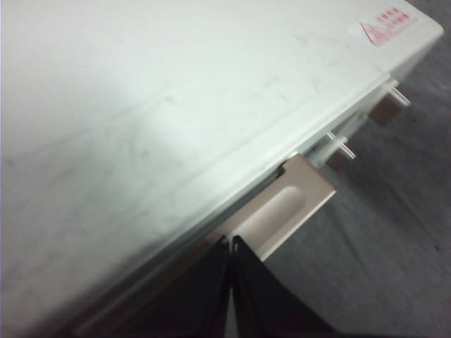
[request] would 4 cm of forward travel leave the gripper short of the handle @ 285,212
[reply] no
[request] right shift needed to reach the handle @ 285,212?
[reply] yes
